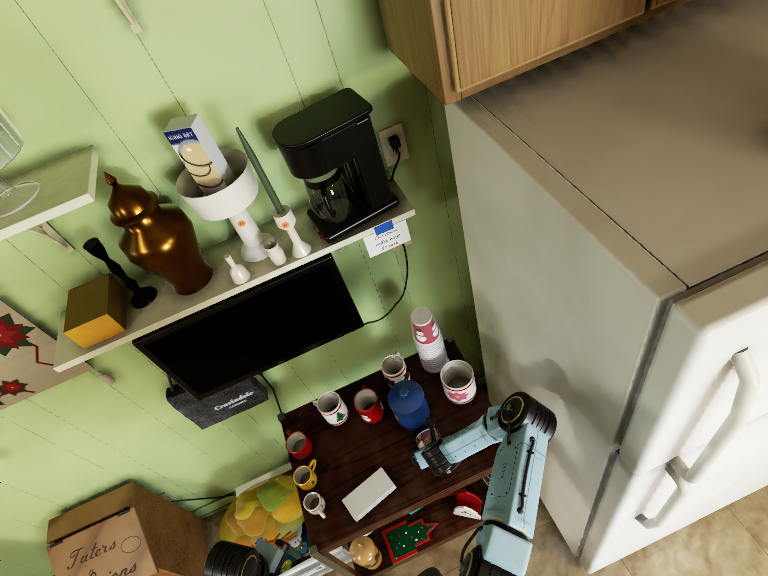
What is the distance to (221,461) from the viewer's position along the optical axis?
2.099 m

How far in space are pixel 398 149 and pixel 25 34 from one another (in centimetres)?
81.6

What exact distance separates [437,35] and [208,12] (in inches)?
18.64

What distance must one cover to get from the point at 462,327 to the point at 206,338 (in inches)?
42.41

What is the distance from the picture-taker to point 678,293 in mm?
635

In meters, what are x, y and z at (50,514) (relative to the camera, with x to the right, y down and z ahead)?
(-1.325, 0.900, 1.925)

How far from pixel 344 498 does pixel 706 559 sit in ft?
4.654

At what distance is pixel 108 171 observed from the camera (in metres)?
1.104

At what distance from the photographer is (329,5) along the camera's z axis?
3.379 feet

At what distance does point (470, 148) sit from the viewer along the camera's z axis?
3.441 ft

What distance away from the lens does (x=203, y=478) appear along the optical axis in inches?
84.33

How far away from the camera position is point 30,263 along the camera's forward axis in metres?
1.188

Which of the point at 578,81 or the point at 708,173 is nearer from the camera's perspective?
the point at 708,173

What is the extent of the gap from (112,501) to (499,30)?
2.068 meters

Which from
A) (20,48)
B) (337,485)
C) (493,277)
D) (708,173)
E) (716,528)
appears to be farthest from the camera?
(716,528)

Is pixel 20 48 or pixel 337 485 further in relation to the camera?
pixel 337 485

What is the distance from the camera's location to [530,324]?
1175 mm

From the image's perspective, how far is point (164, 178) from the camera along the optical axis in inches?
45.68

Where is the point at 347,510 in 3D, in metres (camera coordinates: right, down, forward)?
(-0.109, 0.663, 1.445)

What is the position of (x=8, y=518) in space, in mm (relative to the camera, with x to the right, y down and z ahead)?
(-1432, 879, 1848)

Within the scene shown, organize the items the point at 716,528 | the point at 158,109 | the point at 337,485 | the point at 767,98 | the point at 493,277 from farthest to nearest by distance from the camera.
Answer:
the point at 716,528, the point at 337,485, the point at 493,277, the point at 158,109, the point at 767,98

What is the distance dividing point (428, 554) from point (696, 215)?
71.68 inches
